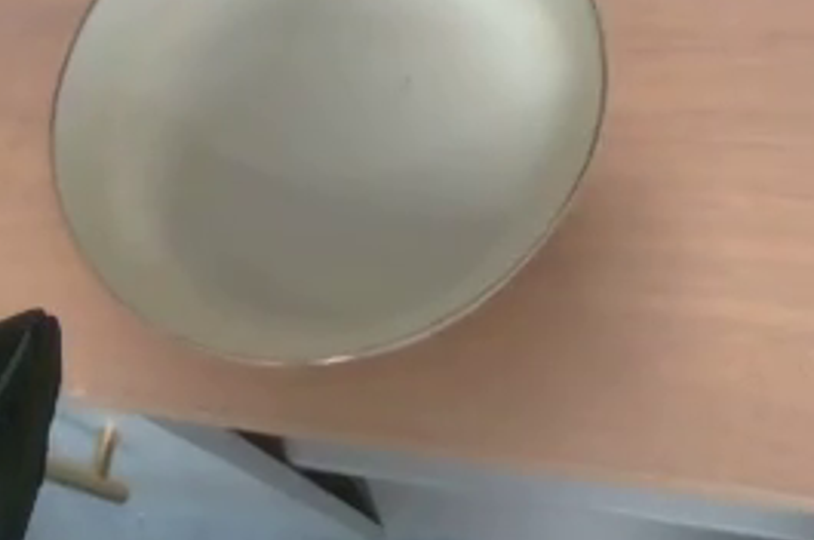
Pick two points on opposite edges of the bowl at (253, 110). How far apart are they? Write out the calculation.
Real span: about 14.2 cm
Edges: (53, 110), (600, 110)
Span in the image = 600 - 53 = 547 px
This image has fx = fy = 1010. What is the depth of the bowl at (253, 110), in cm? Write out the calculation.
Depth = focal length * real span / span in the image = 1010 * 14.2 / 547 = 26.2 cm
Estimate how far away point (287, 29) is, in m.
0.259
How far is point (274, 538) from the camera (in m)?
1.015
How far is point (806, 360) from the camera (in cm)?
20.3
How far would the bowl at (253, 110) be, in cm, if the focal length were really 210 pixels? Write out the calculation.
Depth = focal length * real span / span in the image = 210 * 14.2 / 547 = 5.5 cm
